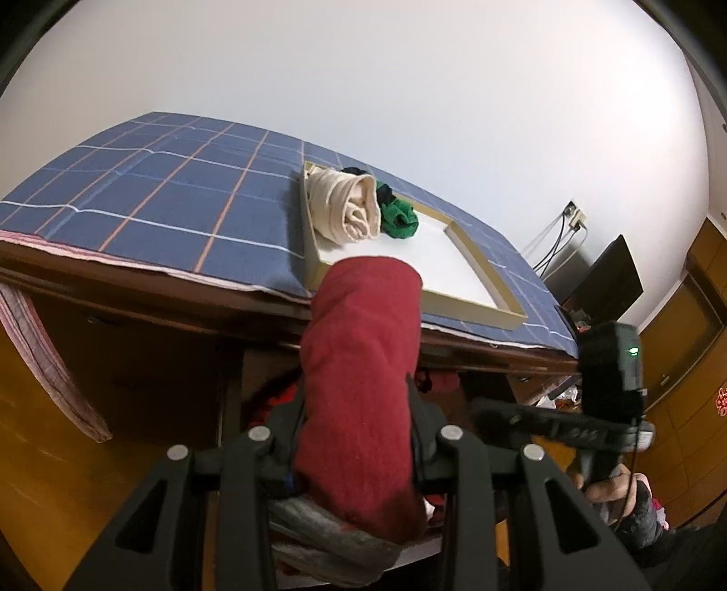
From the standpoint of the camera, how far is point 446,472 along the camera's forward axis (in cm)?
7.0

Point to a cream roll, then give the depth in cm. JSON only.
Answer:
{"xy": [348, 207], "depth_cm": 24.3}

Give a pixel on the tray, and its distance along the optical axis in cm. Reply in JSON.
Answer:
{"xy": [476, 269], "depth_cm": 44.2}

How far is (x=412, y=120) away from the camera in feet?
1.922

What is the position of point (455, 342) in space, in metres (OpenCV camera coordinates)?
(0.105, 0.035, 0.283)

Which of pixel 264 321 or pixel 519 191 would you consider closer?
pixel 264 321

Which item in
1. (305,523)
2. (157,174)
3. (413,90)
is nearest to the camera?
(305,523)

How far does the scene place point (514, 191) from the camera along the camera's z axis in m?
0.773

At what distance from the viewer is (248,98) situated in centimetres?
48.0

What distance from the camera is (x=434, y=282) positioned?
350mm

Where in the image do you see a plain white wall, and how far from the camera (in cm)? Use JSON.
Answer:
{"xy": [409, 91], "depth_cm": 52.4}

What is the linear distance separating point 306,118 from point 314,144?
74 mm

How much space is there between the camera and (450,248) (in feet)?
1.518

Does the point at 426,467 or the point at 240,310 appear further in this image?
the point at 240,310

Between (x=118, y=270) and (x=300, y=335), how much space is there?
154 millimetres

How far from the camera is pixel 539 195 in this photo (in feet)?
2.581

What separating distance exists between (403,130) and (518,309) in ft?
1.755

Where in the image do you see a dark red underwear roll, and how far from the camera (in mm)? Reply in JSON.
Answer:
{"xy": [360, 377], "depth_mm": 96}

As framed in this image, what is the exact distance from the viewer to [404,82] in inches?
19.81

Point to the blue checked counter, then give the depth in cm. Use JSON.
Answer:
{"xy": [158, 199], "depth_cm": 22.2}

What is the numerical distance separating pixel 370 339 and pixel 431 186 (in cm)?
76.6

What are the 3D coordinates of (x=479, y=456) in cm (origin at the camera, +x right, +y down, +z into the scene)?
(3.6, 4.3, 6.8)
